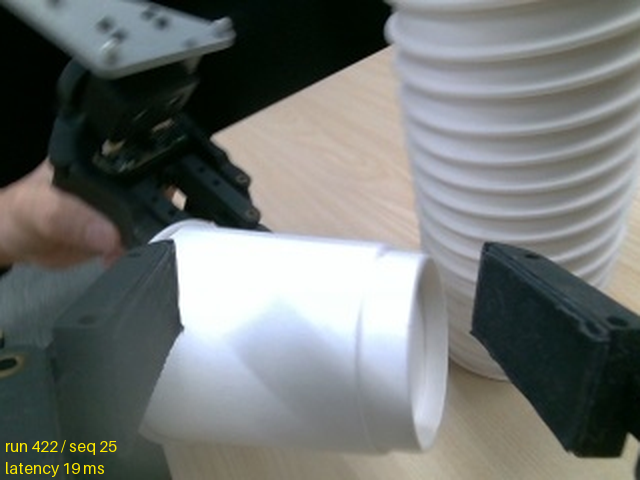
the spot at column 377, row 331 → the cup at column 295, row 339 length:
1.0 in
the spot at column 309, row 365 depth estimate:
5.3 in
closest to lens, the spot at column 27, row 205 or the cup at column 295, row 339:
The cup at column 295, row 339
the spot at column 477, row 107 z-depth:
5.6 in
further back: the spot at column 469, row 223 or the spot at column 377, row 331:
The spot at column 469, row 223
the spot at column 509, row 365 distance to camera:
3.5 in
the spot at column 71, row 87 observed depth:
6.6 in
